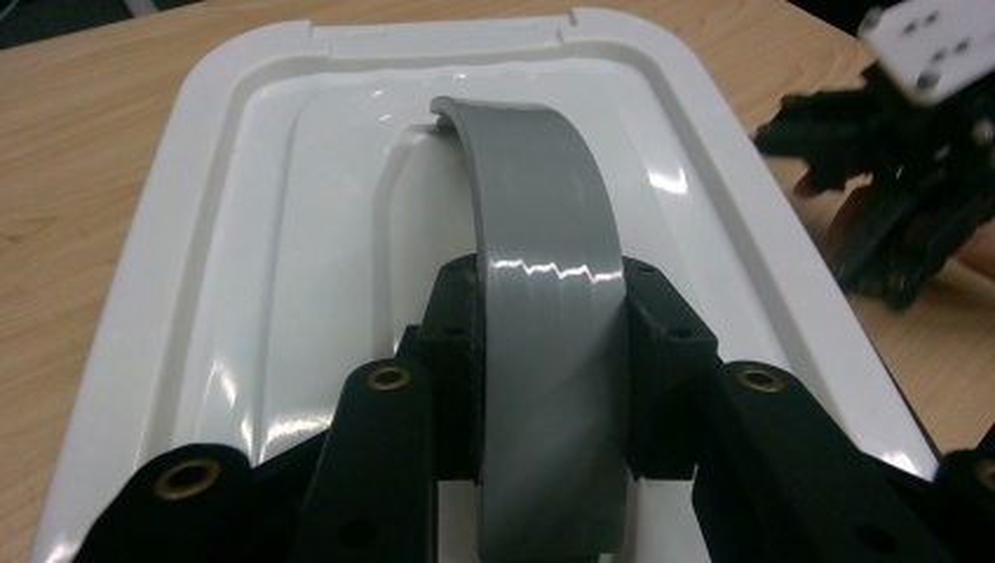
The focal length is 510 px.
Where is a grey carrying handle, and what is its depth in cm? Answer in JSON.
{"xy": [554, 475], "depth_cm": 7.9}
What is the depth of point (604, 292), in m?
0.083
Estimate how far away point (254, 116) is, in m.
0.183
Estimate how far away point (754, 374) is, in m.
0.073
